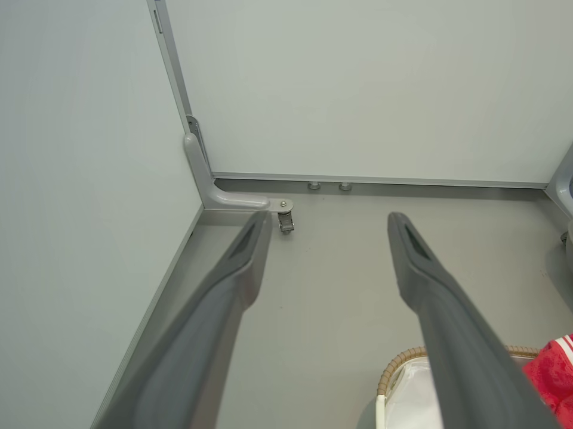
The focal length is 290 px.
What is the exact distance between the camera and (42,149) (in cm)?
29.9

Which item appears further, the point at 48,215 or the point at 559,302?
the point at 559,302

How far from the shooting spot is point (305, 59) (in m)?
0.582

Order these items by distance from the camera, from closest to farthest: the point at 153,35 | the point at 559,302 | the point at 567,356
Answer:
1. the point at 567,356
2. the point at 153,35
3. the point at 559,302

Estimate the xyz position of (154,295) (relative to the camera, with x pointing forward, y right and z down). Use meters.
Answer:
(0.518, -0.220, 0.137)

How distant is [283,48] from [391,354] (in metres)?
0.616

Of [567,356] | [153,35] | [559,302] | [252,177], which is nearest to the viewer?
[567,356]

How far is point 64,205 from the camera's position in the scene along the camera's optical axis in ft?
1.085

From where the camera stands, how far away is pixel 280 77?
0.612 metres

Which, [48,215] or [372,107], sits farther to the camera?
[372,107]

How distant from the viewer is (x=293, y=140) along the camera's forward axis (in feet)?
2.318

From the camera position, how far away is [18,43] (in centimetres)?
26.3

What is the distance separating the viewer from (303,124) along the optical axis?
0.676 m

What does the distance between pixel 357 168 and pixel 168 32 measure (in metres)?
0.503

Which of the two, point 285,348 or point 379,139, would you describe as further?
point 379,139

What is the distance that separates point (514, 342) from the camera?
19.25 inches

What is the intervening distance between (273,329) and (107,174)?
373 millimetres

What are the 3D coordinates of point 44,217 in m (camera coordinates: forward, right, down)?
(0.308, -0.240, 0.003)

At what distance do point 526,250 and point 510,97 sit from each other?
36.4cm

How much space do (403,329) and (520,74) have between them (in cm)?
58.4

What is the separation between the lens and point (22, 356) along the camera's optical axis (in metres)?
0.290

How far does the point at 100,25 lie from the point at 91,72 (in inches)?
2.47

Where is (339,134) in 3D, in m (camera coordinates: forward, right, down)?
(0.685, 0.128, -0.192)
